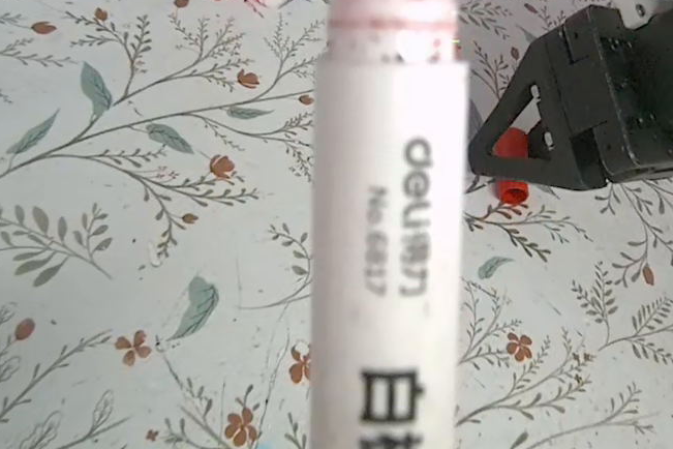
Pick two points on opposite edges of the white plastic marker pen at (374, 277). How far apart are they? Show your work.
Physical span ~ 1.4 cm
Endpoints: (312, 275), (460, 281)
Span in pixels = sqrt((460 - 312)**2 + (281 - 275)**2) = 148 px
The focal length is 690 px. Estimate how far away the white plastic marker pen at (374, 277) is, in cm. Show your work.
Distance from the camera = focal length * physical span / span in pixels = 690 * 1.4 / 148 = 6.5 cm
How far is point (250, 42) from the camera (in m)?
0.37
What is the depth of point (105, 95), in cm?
32.0
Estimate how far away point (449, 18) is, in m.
0.06
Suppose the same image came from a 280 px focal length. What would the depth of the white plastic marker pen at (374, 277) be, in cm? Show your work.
Distance from the camera = focal length * physical span / span in pixels = 280 * 1.4 / 148 = 2.6 cm
